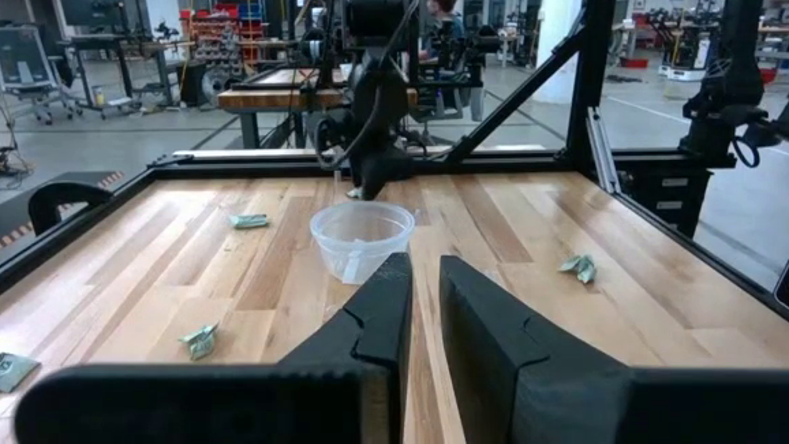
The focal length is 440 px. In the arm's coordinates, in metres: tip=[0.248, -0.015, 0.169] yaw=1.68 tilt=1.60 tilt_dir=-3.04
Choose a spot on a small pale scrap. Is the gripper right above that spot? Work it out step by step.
Small pale scrap: at (2, 369)
Spot straight below the gripper: below the image
Gap right in the image ~ -0.302 m
Gap up in the image ~ 0.171 m
Image right, in the arm's axes = (cos(yaw), sin(yaw)) = (cos(1.68), sin(1.68)) = (-0.109, 0.994)
Image up, in the arm's axes = (-sin(yaw), cos(yaw)) = (-0.994, -0.109)
Move = gap right * image right + gap up * image up = -0.302 * (-0.109, 0.994) + 0.171 * (-0.994, -0.109) = (-0.137, -0.319) m
Goal = tip + move = (0.248, -0.015) + (-0.137, -0.319) = (0.111, -0.334) m
Distance to move = sqrt((-0.137)**2 + (-0.319)**2) = 0.347 m
Lined up (within 0.02 m)? 0.347 >= 0.02, so no
